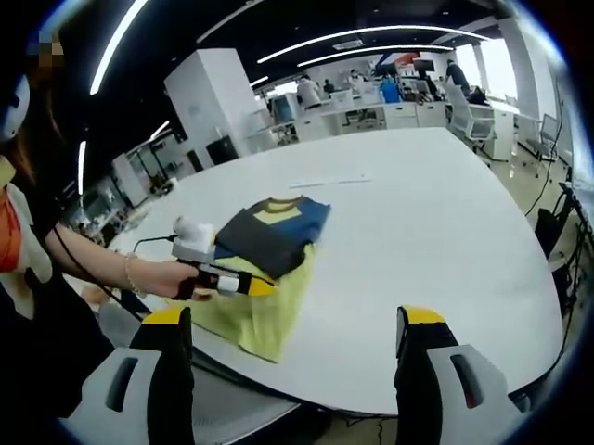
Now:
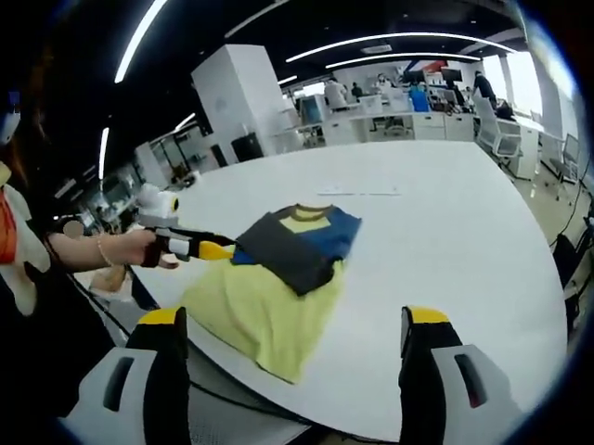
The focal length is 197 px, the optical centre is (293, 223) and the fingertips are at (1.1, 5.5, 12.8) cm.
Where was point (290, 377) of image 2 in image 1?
[271, 357]
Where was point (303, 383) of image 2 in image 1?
[285, 361]
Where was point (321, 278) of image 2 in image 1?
[293, 262]
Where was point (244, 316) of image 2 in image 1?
[226, 305]
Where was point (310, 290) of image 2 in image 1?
[284, 274]
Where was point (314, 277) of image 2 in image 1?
[287, 262]
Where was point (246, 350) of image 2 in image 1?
[229, 336]
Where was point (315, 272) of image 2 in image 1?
[287, 257]
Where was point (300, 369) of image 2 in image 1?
[280, 349]
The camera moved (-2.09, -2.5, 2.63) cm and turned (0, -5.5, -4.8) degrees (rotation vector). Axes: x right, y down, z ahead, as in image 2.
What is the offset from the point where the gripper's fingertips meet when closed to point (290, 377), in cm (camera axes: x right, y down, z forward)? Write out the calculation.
In image 1: (271, 357)
Lens distortion: too large to triangulate
Depth: about 22.5 cm
Right of the camera: about -0.5 cm
Down from the camera: about 22.8 cm
Offset = (right, down, depth) - fingertips = (-0.5, 22.8, 22.5) - (1.1, 5.5, 12.8) = (-1.6, 17.3, 9.7) cm
Would the fingertips close on that exact spot? no
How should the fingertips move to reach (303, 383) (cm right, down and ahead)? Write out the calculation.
In image 1: (285, 361)
Lens distortion: too large to triangulate
Depth: about 21.3 cm
Right of the camera: about 1.5 cm
Down from the camera: about 22.9 cm
Offset = (right, down, depth) - fingertips = (1.5, 22.9, 21.3) - (1.1, 5.5, 12.8) = (0.4, 17.4, 8.5) cm
Would the fingertips close on that exact spot? no
